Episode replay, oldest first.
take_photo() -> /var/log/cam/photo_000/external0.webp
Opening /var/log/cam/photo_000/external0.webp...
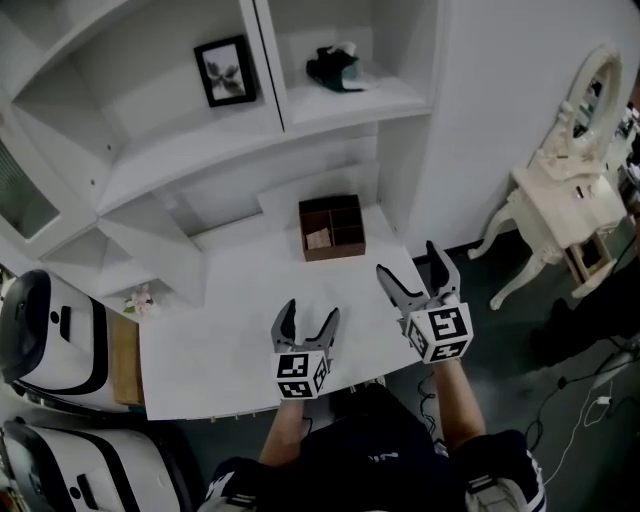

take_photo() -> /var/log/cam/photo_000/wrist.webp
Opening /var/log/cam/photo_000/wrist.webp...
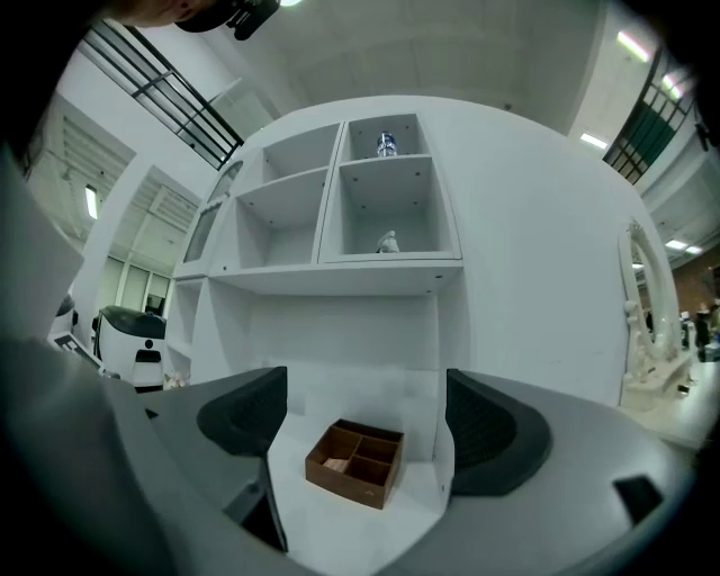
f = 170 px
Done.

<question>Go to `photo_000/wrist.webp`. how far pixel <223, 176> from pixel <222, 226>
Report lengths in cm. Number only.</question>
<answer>40.2</answer>
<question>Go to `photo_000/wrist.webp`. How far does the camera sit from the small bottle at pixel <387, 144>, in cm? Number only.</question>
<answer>45.9</answer>
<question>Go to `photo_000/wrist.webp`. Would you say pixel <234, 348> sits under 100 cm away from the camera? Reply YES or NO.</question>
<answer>YES</answer>
